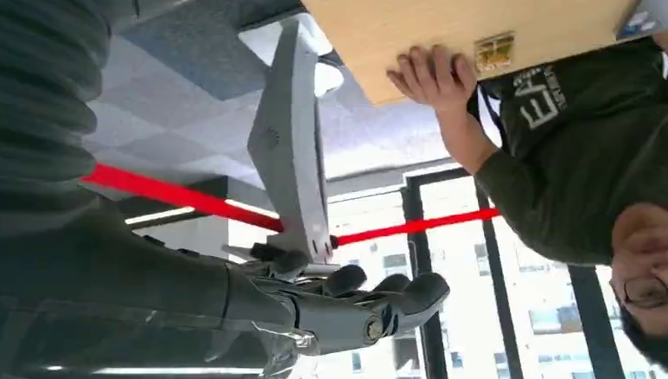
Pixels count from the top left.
### Which lies at a shorter distance from the camera: pixel (156, 173) or pixel (147, 118)?
A: pixel (156, 173) B: pixel (147, 118)
B

### does the camera sit more than 2m from pixel (457, 347)
A: No B: Yes
B

### From pixel (481, 260), how far is pixel (156, 173)?
A: 2.83m B: 1.42m
A

